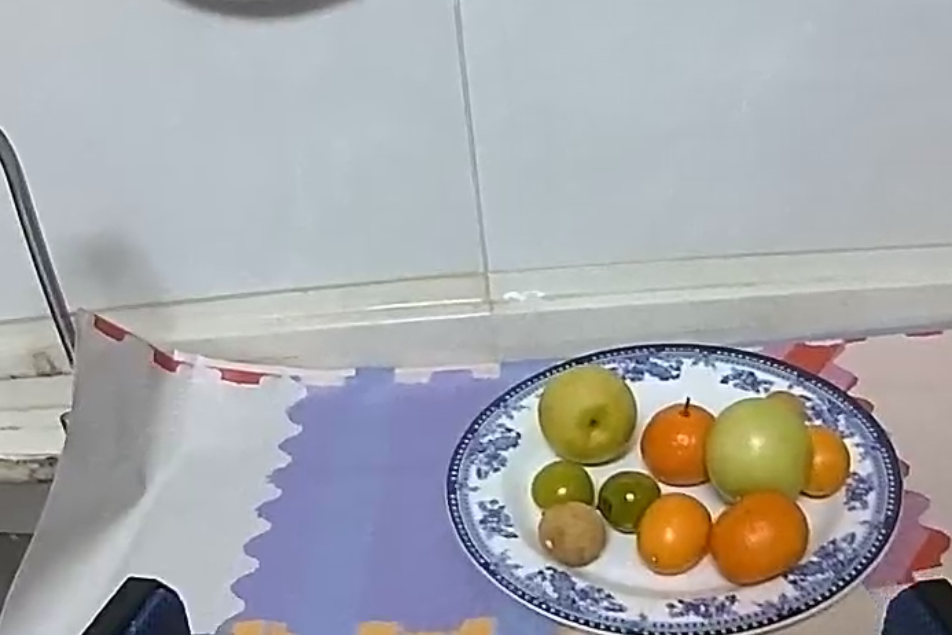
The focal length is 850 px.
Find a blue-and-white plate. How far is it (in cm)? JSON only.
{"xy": [617, 593], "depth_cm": 34.2}
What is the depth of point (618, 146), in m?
0.457
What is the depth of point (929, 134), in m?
0.452
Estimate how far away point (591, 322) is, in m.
0.495
